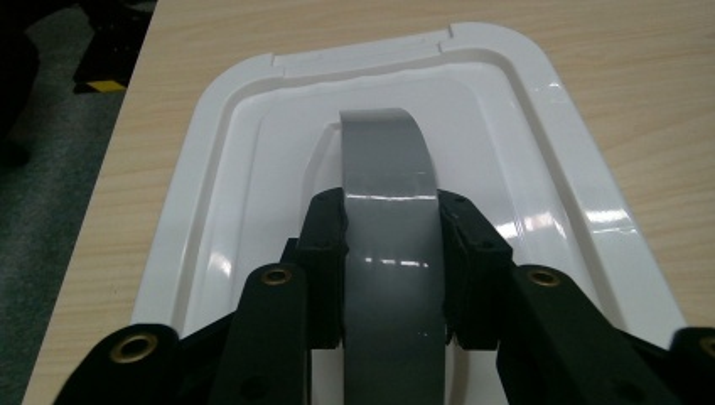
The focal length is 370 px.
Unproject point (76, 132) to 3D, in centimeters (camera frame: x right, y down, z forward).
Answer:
(-84.2, -21.1, 108.7)

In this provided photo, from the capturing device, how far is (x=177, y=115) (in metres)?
0.23

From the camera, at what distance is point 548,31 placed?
245 millimetres

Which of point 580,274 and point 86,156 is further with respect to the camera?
point 86,156

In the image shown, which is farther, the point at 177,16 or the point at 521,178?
the point at 177,16

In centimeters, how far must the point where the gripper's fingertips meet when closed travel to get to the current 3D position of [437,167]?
8.7

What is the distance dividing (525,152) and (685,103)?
0.344 ft

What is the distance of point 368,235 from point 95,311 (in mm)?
149

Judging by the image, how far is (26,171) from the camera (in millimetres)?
1023

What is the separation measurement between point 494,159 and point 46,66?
1.62 m

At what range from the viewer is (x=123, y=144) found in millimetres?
218

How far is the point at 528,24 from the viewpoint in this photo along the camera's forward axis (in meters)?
0.25

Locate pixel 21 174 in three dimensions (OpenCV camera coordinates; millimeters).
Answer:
(-945, -79, 1019)

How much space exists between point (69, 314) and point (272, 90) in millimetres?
156

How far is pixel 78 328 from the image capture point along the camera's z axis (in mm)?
165

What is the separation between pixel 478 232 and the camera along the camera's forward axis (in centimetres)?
8.3

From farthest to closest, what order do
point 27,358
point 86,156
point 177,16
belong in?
1. point 86,156
2. point 27,358
3. point 177,16

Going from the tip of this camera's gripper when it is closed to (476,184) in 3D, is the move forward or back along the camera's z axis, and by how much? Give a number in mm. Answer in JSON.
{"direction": "forward", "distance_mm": 72}

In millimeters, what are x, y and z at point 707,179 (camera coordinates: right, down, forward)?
(176, -12, 183)

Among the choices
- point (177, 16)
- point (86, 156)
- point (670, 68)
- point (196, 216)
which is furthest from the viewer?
point (86, 156)

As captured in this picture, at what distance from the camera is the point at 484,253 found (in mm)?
75

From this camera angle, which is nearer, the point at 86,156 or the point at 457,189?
the point at 457,189

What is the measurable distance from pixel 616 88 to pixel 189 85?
0.27 meters

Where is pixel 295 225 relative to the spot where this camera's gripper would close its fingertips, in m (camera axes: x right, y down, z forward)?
(-0.040, 0.004, 0.068)

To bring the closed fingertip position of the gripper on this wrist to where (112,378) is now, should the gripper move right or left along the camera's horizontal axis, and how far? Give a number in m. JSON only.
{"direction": "left", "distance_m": 0.044}

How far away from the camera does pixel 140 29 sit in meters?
1.24

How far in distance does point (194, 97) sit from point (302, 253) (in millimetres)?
198
